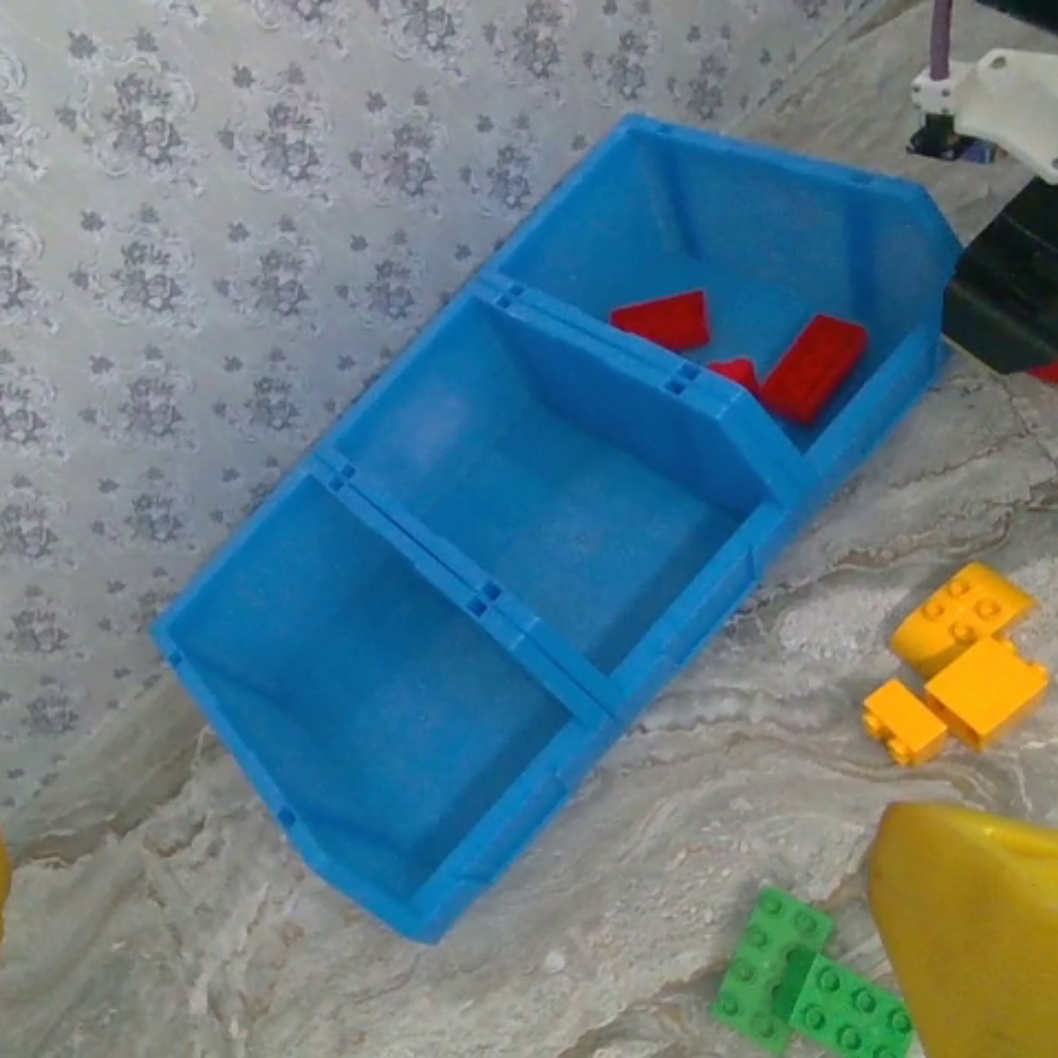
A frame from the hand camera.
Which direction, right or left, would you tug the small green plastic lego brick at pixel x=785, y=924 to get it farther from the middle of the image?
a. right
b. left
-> a
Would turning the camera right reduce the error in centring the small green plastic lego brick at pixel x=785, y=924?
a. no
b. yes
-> b
